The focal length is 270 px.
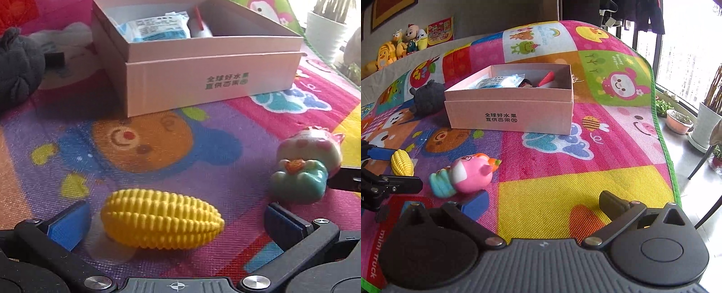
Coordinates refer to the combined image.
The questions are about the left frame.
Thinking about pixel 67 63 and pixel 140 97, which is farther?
pixel 67 63

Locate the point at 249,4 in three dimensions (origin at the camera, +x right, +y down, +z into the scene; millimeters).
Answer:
(141, -285, 476)

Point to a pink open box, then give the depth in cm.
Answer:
[205, 75], 23.8 cm

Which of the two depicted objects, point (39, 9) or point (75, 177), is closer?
point (75, 177)

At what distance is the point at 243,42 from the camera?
234mm

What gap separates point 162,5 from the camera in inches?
14.32

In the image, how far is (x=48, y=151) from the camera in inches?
7.69

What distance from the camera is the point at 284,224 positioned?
0.11 meters

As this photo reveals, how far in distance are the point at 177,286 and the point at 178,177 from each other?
0.13 meters

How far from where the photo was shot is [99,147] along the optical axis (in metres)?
0.21

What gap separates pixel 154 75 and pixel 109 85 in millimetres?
81

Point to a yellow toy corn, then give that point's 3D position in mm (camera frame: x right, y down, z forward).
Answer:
(161, 223), at (-8, 36, 122)

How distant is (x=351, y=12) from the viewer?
1.35 metres

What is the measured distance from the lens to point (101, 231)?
0.15 metres

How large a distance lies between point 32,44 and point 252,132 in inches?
8.96

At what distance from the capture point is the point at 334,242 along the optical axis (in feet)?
0.27

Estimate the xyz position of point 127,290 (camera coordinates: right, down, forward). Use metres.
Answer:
(-0.013, 0.036, 0.060)

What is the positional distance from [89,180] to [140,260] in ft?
0.23

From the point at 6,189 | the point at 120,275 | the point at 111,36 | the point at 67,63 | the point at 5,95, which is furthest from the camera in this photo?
the point at 67,63
